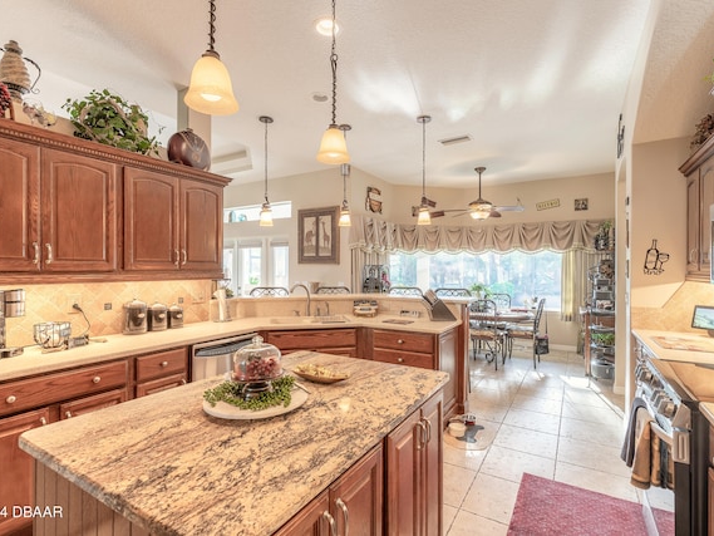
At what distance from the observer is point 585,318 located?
479 centimetres

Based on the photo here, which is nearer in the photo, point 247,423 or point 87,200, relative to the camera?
point 247,423

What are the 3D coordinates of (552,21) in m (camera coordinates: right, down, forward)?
(1.31, -1.64, 2.31)

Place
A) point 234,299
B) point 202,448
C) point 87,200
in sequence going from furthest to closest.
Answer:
1. point 234,299
2. point 87,200
3. point 202,448

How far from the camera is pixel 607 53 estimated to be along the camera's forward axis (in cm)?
261

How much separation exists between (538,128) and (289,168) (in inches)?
150

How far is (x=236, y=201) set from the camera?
736 centimetres

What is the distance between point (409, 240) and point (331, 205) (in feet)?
6.67

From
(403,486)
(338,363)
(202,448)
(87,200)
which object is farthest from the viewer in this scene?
(87,200)

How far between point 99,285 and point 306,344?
179 centimetres

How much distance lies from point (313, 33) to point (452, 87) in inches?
54.0

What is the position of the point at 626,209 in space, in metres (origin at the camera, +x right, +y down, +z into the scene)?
(2.69, -0.59, 3.43)

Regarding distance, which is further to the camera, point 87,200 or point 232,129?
point 232,129

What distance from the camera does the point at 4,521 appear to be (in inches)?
73.7

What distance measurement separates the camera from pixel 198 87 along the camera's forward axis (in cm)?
146

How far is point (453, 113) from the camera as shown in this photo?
371 centimetres

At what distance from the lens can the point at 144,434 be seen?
3.79 ft

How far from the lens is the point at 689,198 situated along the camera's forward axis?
2815mm

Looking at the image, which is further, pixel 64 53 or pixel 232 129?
pixel 232 129

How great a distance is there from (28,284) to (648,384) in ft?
12.8

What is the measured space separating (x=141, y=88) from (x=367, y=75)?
2122 mm

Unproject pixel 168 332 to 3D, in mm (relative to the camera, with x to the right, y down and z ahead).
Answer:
(-1588, 543, 2987)

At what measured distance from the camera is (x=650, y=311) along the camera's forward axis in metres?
2.96
